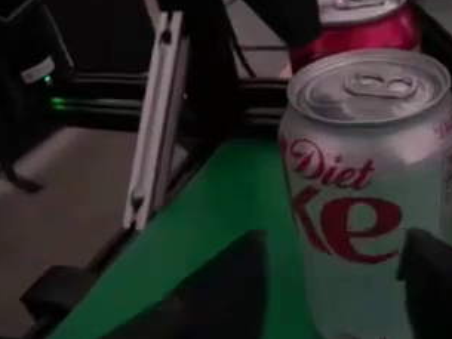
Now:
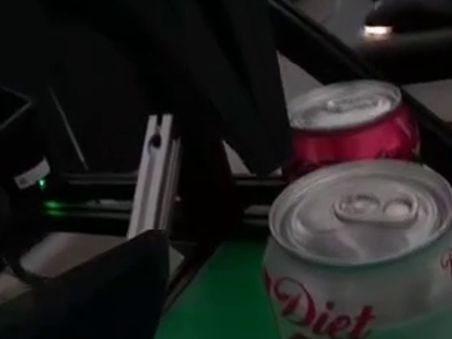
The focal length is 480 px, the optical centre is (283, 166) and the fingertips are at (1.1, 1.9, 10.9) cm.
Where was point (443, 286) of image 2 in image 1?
[433, 147]
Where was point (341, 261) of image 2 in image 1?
[351, 122]
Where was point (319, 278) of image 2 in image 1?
[331, 137]
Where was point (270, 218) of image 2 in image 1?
[288, 93]
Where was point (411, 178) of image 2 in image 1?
[412, 64]
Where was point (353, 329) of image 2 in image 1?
[356, 179]
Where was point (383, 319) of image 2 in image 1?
[381, 171]
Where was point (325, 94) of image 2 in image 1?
out of view
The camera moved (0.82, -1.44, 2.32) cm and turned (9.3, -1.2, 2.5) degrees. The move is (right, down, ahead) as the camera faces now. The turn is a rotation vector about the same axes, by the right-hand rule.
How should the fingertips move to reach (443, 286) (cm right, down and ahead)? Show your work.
Same point in image 1: (433, 147)
Lens distortion: small
Corrected for the turn = (433, 147) rotated by (-9.3, 1.2, -2.5) degrees = (446, 218)
Shift in y = 218 − 286 = -68 px
Pixels from centre = 218 − 166 = 52 px
Depth = (focal length × move down − pixels from centre × move ahead) ÷ shift = (480 × (-1.44) − 52 × 2.32) ÷ (-68) = (-691.2 − 120.64) ÷ (-68) = -811.84 ÷ (-68) = 11.9 cm
Right of the camera = (x − centre x) × depth ÷ focal length = (443 − 283) × 11.9 ÷ 480 = 4.0 cm
Down from the camera = (y − centre y) × depth ÷ focal length = (286 − 166) × 11.9 ÷ 480 = 3.0 cm
Offset = (right, down, depth) − fingertips = (4.0, 3.0, 11.9) − (1.1, 1.9, 10.9) = (2.9, 1.1, 1.0) cm
Between the fingers? maybe
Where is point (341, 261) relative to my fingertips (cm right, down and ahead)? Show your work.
Same point in image 1: (351, 122)
Lens distortion: small
Corrected for the turn = (351, 122) rotated by (-9.3, 1.2, -2.5) degrees = (361, 197)
Shift in y = 197 − 261 = -64 px
Pixels from centre = 197 − 166 = 31 px
Depth = (focal length × move down − pixels from centre × move ahead) ÷ shift = (480 × (-1.44) − 31 × 2.32) ÷ (-64) = (-691.2 − 71.92) ÷ (-64) = -763.12 ÷ (-64) = 11.9 cm
Right of the camera = (x − centre x) × depth ÷ focal length = (341 − 283) × 11.9 ÷ 480 = 1.4 cm
Down from the camera = (y − centre y) × depth ÷ focal length = (261 − 166) × 11.9 ÷ 480 = 2.4 cm
Offset = (right, down, depth) − fingertips = (1.4, 2.4, 11.9) − (1.1, 1.9, 10.9) = (0.3, 0.5, 1.0) cm
Between the fingers? maybe
